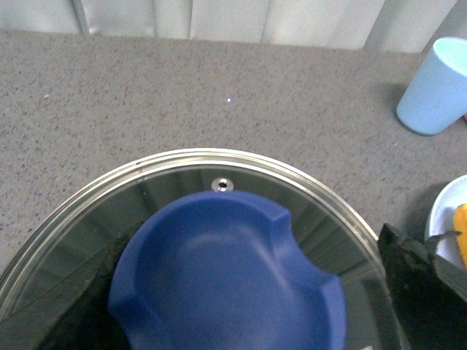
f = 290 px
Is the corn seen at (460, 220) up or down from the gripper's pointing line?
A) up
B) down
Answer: B)
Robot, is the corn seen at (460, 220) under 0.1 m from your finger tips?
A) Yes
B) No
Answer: B)
